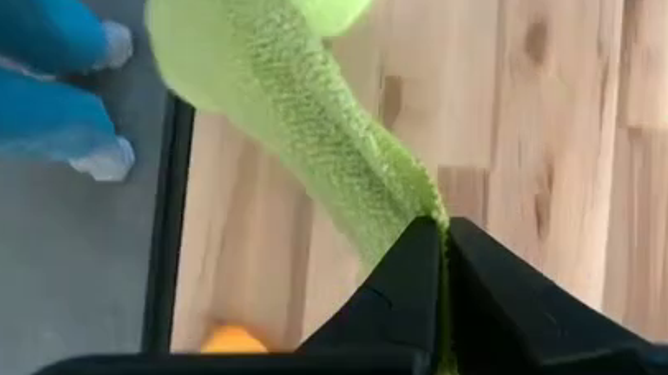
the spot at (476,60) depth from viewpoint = 15 inches
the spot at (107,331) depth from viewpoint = 51 inches
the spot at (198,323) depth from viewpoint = 16 inches
